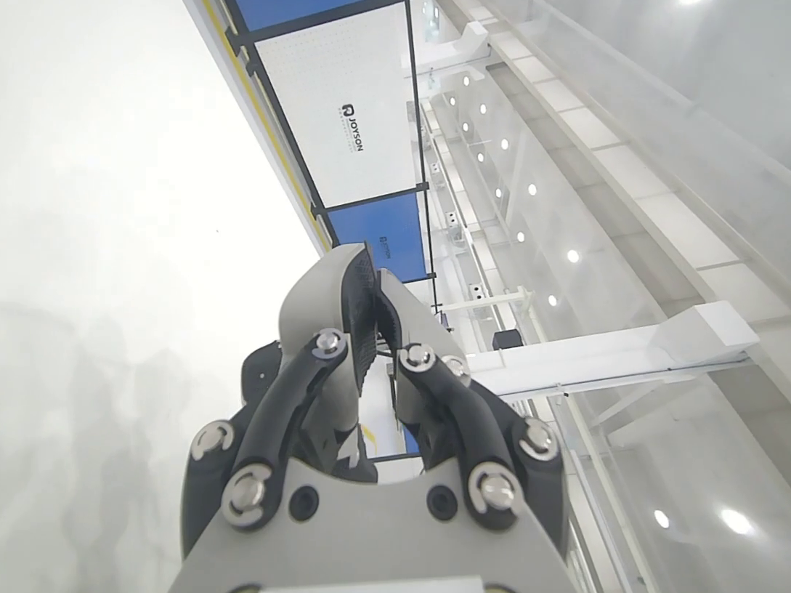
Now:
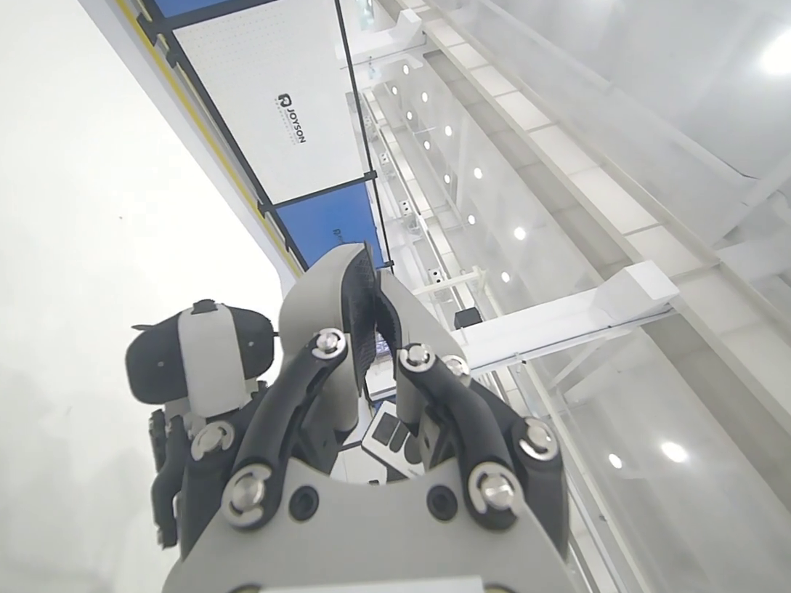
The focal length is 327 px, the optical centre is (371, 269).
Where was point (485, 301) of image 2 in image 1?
[528, 324]
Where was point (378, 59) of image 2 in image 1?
[439, 70]
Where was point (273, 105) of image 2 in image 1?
[336, 114]
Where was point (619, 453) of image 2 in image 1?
[668, 511]
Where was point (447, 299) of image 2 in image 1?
[486, 317]
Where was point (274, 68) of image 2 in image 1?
[342, 79]
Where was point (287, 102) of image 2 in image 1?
[349, 111]
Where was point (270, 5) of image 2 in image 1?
[344, 20]
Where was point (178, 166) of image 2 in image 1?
[265, 180]
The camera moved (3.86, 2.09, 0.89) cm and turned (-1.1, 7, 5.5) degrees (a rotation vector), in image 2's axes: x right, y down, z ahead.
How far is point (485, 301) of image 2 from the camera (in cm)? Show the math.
In image 1: (528, 324)
Lens distortion: small
Without the rotation = (528, 324) rotated by (1.1, -7, -5.5) degrees = (485, 302)
Disparity in y = 302 - 301 = 1 px, too small to triangulate
Depth ≈ 626.3 cm
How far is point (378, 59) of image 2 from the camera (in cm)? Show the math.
In image 1: (439, 70)
Lens distortion: small
Without the rotation = (439, 70) rotated by (1.1, -7, -5.5) degrees = (379, 61)
Disparity in y = 61 - 59 = 2 px, too small to triangulate
Depth ≈ 668.7 cm
